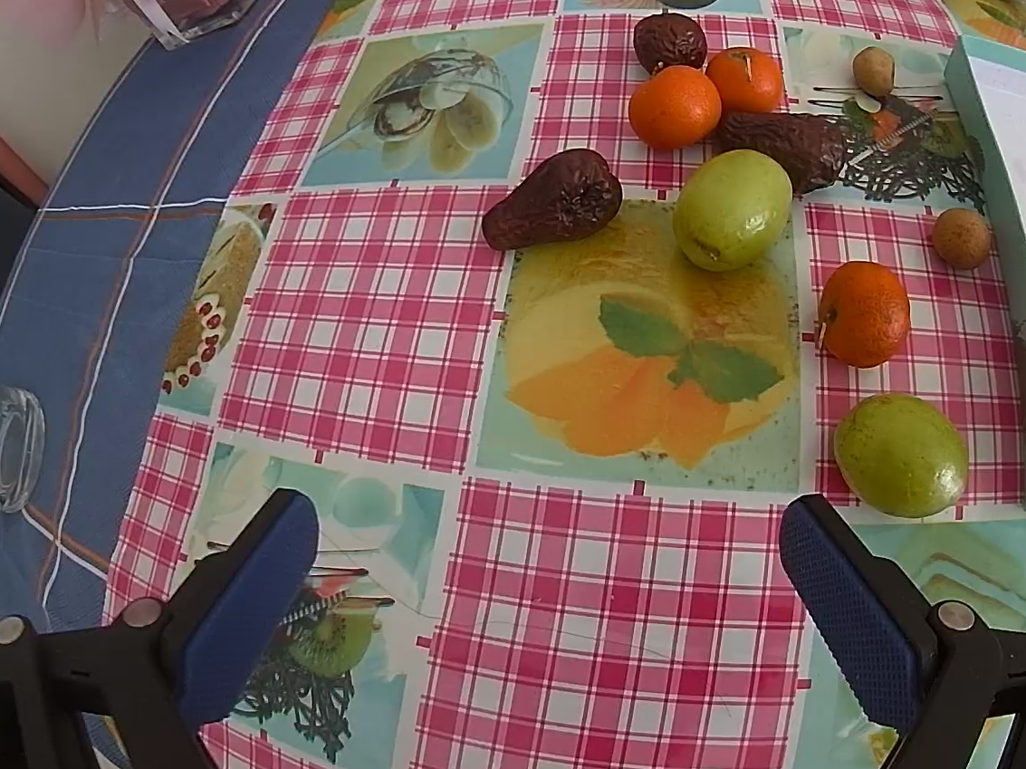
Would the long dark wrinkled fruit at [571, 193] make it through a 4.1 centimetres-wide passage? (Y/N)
Y

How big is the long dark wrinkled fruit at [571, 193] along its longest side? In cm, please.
5.4

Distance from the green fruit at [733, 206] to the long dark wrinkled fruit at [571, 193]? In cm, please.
5.8

